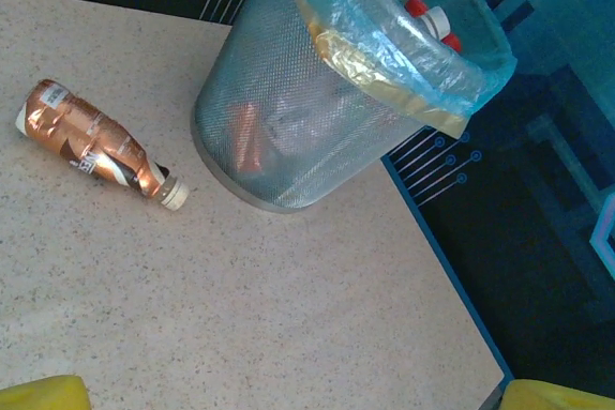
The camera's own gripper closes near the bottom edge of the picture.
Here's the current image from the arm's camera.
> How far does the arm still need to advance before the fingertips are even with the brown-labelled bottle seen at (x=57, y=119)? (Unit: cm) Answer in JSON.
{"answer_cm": 30.6}
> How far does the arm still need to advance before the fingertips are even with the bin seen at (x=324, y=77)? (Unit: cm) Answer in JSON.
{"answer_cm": 32.1}
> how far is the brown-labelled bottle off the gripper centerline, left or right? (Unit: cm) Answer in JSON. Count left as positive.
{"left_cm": 21.0}
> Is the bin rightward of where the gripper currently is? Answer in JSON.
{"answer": true}
